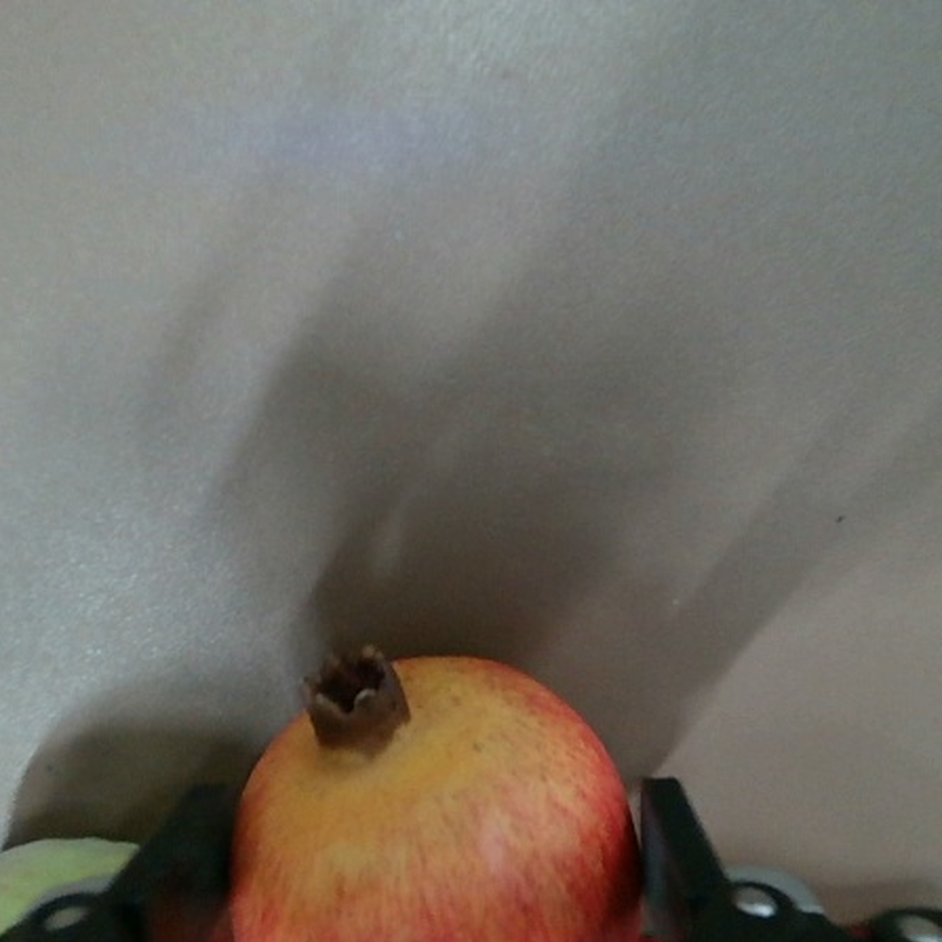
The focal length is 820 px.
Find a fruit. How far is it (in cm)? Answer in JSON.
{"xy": [435, 852], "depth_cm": 12.2}
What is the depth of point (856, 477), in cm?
16.2
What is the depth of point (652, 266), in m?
0.15
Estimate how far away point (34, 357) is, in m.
0.14
